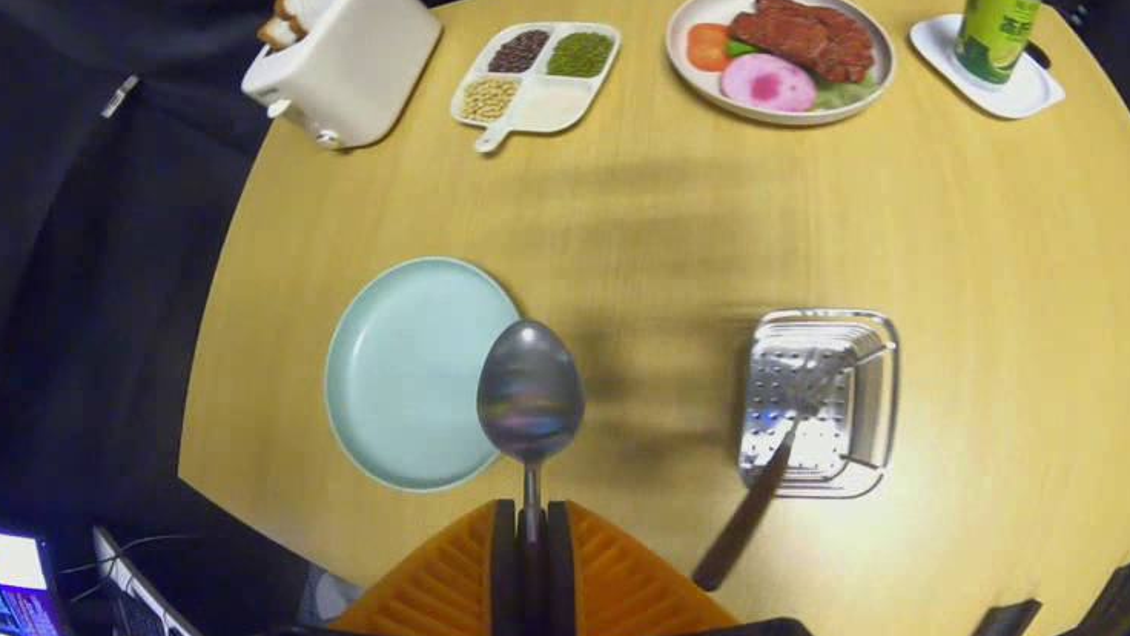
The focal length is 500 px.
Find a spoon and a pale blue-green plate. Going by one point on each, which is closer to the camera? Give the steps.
Spoon: pixel (528, 381), depth ≈ 14.4 cm
Pale blue-green plate: pixel (426, 320), depth ≈ 41.6 cm
Compare the depths: 14.4 < 41.6
Closer: spoon
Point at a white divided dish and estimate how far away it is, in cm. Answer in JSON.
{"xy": [548, 105], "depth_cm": 43.3}
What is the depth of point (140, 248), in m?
0.750
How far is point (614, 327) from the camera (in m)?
0.355
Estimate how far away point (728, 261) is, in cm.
33.5
